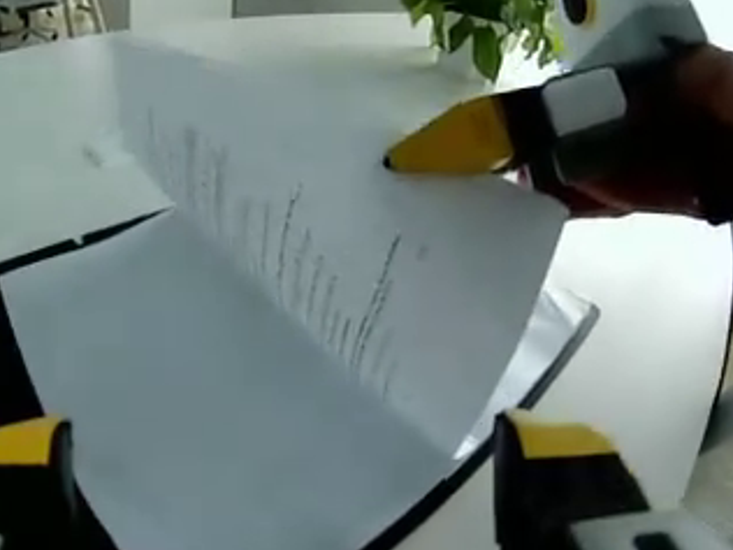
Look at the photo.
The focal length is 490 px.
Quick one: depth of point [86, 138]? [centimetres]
47.7
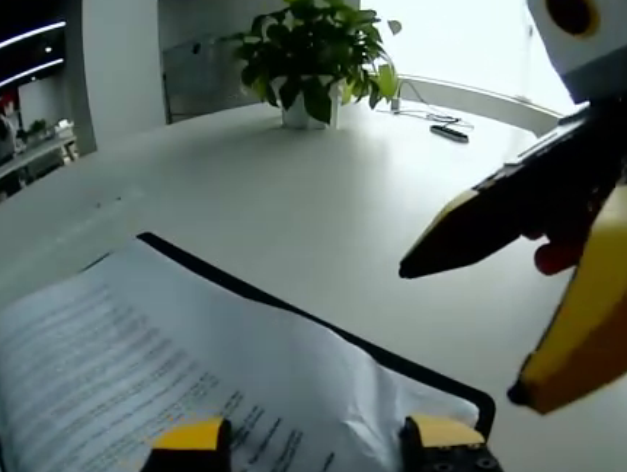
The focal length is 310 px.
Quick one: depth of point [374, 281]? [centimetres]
20.8
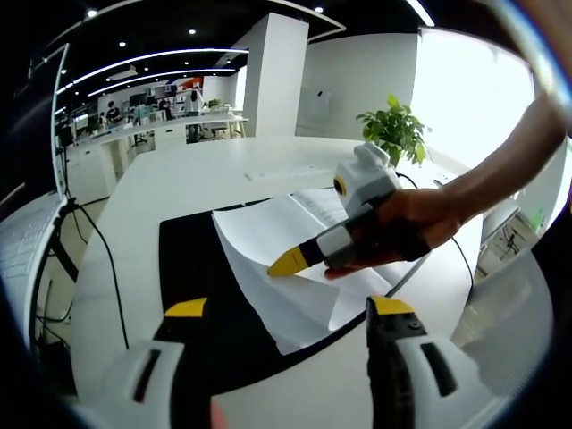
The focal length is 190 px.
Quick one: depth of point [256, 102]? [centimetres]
243.4
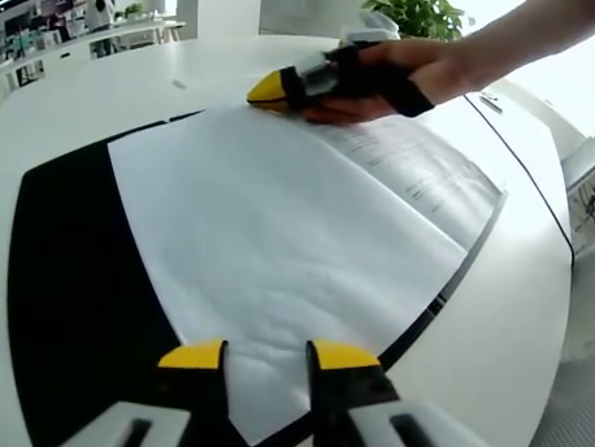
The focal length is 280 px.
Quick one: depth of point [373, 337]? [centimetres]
13.4
